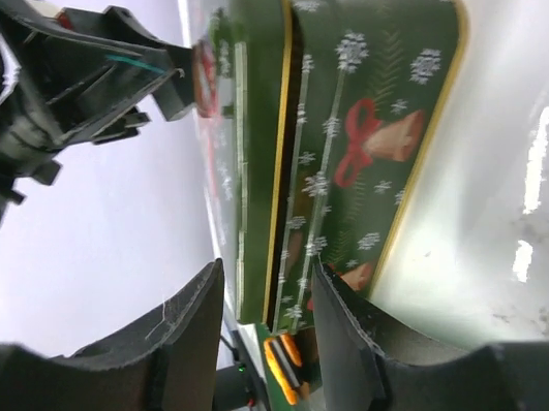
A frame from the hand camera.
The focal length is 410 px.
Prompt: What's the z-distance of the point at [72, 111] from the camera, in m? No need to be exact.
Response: Looks like 0.25 m.

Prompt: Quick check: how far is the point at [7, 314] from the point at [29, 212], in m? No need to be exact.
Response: They're about 0.21 m apart.

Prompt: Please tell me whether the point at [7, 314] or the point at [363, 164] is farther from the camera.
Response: My answer is the point at [7, 314].

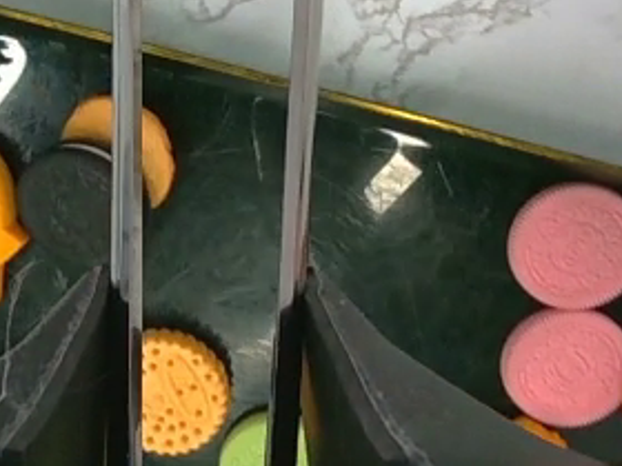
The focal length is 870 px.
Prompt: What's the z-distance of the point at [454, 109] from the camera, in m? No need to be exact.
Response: Looks like 0.30 m.

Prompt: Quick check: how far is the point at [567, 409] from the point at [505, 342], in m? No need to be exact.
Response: They're about 0.03 m apart.

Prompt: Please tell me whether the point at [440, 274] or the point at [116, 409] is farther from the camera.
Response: My answer is the point at [440, 274].

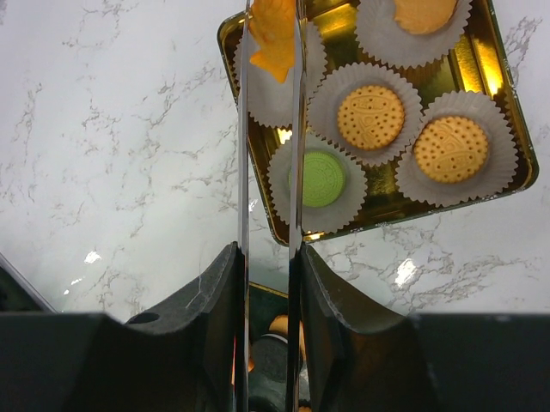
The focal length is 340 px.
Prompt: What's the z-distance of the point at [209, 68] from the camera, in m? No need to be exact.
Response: Looks like 0.30 m.

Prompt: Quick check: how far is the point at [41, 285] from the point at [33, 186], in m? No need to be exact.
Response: They're about 0.11 m apart.

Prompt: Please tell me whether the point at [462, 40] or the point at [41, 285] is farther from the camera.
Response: My answer is the point at [41, 285].

